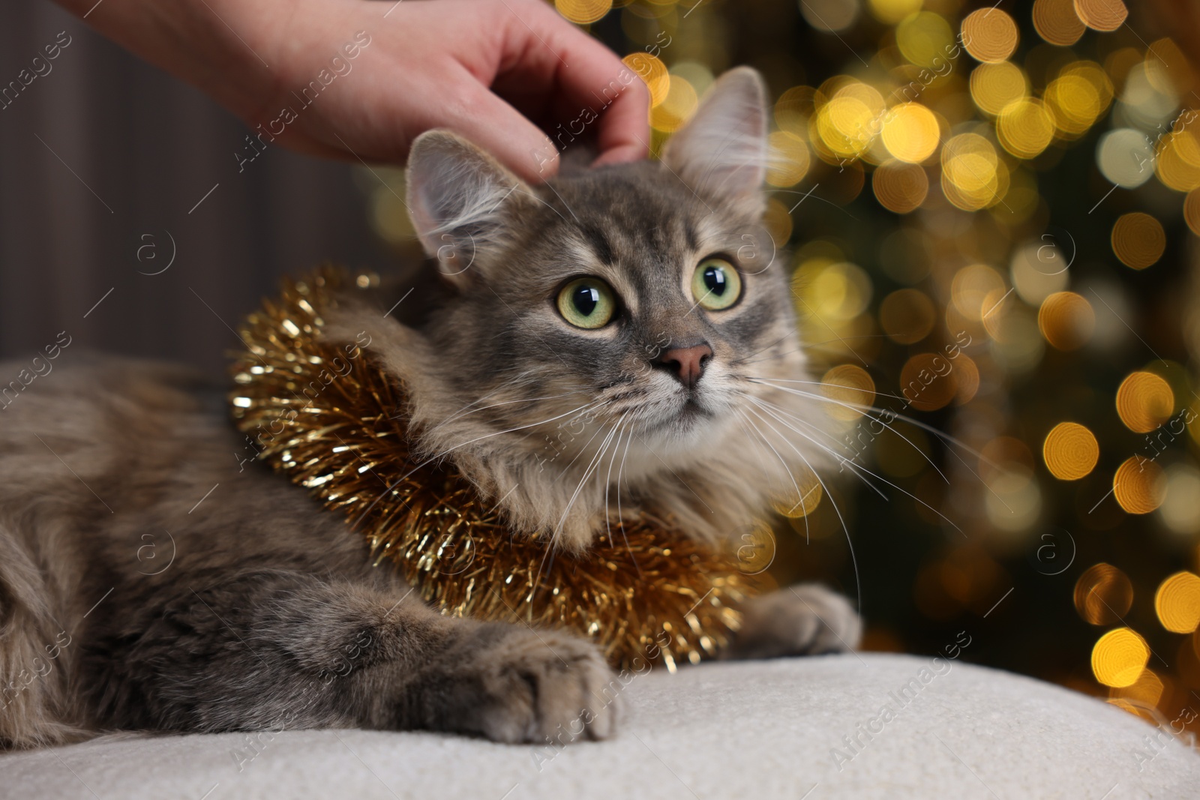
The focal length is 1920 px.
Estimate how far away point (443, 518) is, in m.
0.542
